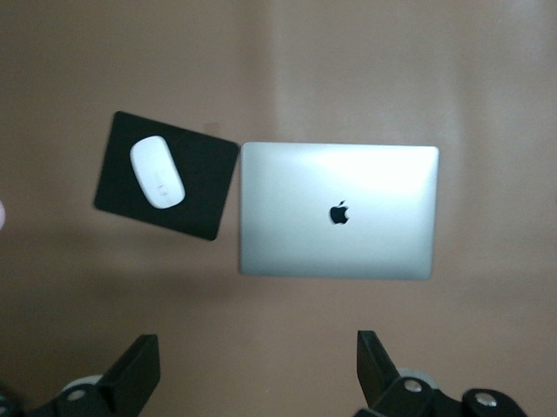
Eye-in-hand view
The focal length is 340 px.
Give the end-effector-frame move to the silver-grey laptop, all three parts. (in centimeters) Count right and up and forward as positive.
(+8.5, +3.3, +36.7)

